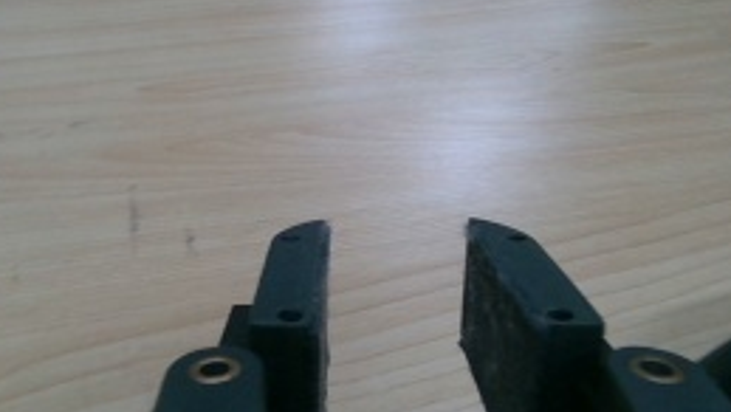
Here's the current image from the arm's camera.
From the camera's viewpoint, the closer of the point at (165, 263) and the point at (605, 134) is the point at (165, 263).
From the camera's viewpoint, the closer of the point at (122, 63) and the point at (357, 184) is the point at (357, 184).
From the camera's viewpoint, the closer of the point at (35, 314) and the point at (283, 314) is the point at (283, 314).
From the viewpoint of this photo, the point at (413, 402) is 19.5 centimetres away.
Measured in 3D, the distance from the point at (35, 314) to the point at (605, 134) is 28.0 centimetres.
The Euclidean distance from the point at (122, 63) to the point at (165, 263) measures 15.7 centimetres.
